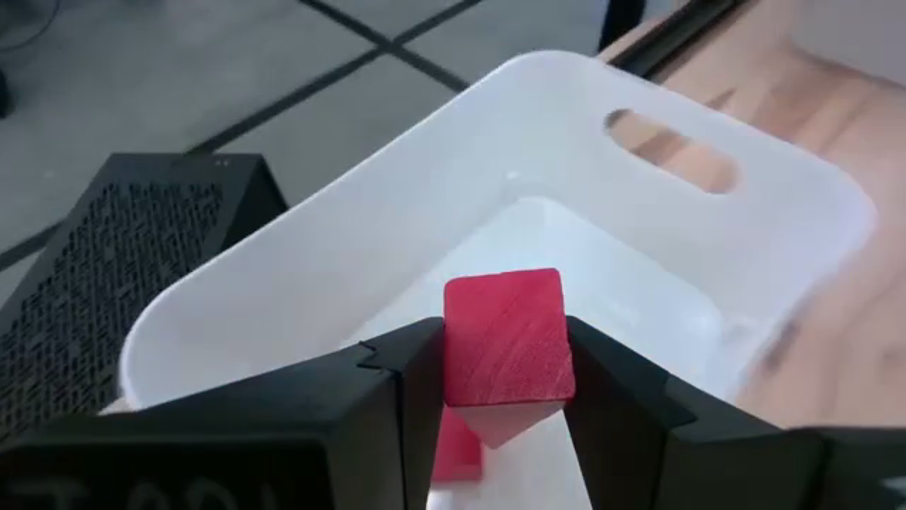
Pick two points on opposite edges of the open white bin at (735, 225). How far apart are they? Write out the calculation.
Physical size ≈ 18.8 cm
Opposite edges: (260, 230), (873, 220)
Apparent size = sqrt((873 - 260)^2 + (230 - 220)^2) = 613 px
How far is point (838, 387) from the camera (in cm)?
18.6
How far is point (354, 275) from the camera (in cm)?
18.1
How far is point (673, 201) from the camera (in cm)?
19.9
